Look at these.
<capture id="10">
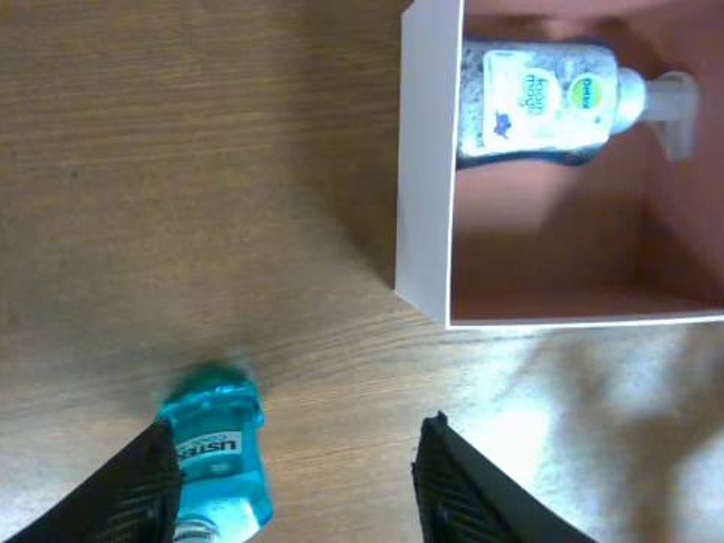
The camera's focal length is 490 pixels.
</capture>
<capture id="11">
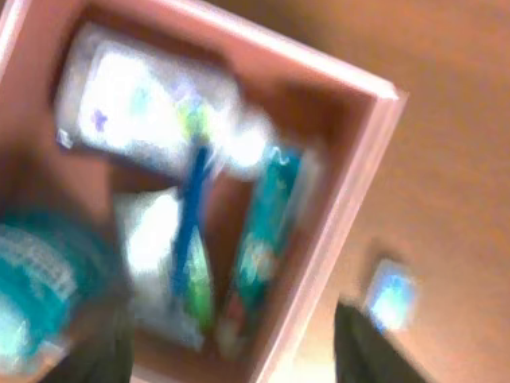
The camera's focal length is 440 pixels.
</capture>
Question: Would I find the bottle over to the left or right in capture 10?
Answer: right

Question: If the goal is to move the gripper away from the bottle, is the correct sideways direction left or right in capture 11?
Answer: right

